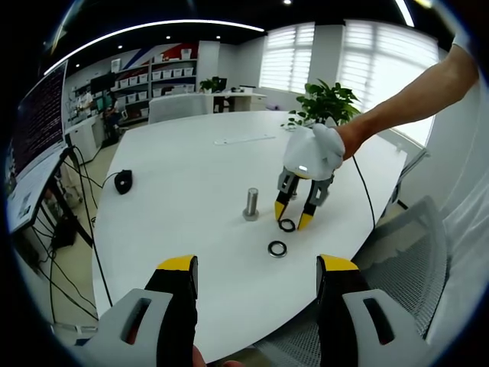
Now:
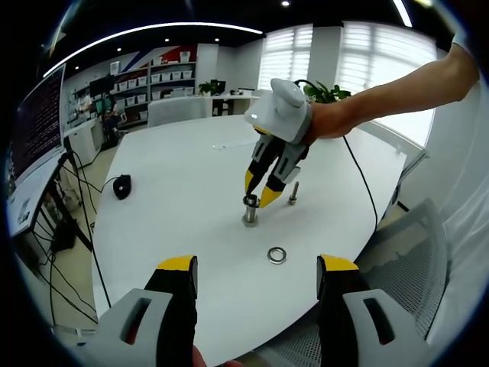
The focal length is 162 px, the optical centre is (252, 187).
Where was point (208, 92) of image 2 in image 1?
[210, 90]
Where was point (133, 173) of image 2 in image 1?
[134, 169]
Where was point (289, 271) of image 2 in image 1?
[290, 266]
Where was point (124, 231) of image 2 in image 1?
[126, 225]
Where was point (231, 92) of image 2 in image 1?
[232, 90]
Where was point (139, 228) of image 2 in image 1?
[140, 222]
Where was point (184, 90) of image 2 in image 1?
[185, 87]
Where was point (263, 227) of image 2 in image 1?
[263, 221]
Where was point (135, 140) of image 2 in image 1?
[136, 136]
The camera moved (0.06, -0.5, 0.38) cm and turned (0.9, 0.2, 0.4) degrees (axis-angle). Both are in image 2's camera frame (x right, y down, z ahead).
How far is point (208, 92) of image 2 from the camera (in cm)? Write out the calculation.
Same point in image 1: (210, 90)
Lens distortion: too large to triangulate
Depth by eye ≈ 246.0 cm
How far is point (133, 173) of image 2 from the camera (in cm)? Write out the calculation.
Same point in image 1: (134, 169)
Lens distortion: too large to triangulate
Depth by eye ≈ 43.0 cm
